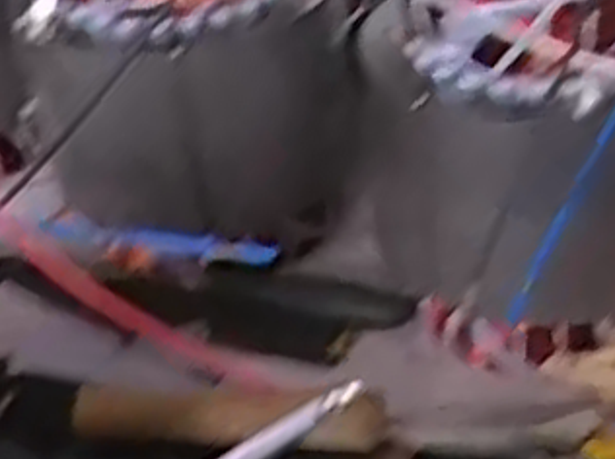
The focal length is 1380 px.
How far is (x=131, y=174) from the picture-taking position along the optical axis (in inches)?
26.46

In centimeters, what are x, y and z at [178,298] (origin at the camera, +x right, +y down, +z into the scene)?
(-6.1, 3.3, 66.0)

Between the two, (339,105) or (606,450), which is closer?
(606,450)

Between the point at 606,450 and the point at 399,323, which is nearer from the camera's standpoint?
the point at 606,450

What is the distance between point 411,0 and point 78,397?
21.6cm

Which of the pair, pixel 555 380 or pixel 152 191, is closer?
pixel 555 380

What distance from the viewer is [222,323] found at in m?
0.650

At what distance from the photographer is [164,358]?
641 mm

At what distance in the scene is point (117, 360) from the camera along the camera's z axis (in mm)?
647

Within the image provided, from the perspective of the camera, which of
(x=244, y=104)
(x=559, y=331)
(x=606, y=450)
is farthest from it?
(x=244, y=104)

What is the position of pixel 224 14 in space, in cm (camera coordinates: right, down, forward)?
(-3.7, -9.8, 63.7)

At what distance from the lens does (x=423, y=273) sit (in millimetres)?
620

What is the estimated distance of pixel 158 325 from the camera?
0.651m

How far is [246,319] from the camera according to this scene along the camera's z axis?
0.650 metres

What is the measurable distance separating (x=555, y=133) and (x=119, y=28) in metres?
0.206

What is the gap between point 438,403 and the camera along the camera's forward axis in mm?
630

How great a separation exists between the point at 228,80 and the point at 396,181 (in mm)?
97

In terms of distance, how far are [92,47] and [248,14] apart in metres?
0.072

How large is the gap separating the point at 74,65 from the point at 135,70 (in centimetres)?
4.0

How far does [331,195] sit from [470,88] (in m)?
0.187

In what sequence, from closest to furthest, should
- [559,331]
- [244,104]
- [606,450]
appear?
[606,450] → [559,331] → [244,104]

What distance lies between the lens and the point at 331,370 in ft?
2.065

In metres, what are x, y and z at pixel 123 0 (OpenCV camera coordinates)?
(-0.080, -0.101, 0.624)
